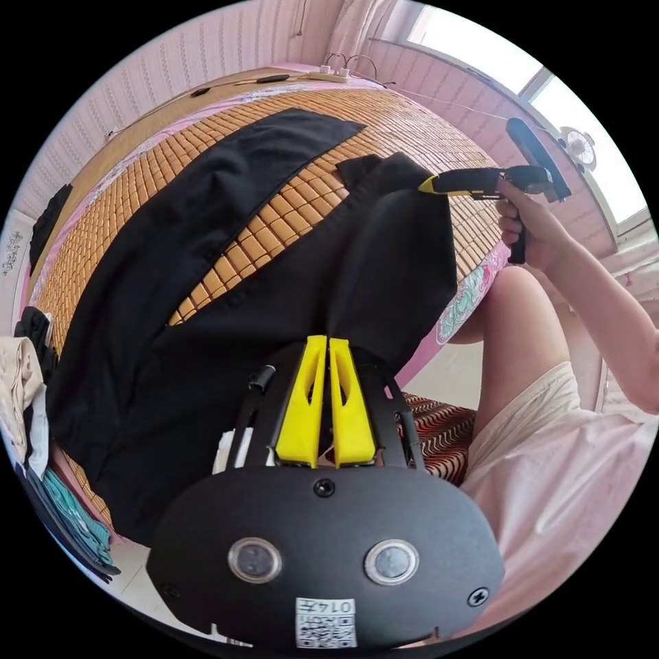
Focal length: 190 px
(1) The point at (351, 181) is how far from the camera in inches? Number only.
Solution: 11.7
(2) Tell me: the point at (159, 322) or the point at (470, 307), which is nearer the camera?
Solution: point at (159, 322)
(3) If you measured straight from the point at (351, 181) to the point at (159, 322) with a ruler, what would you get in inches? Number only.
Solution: 16.2
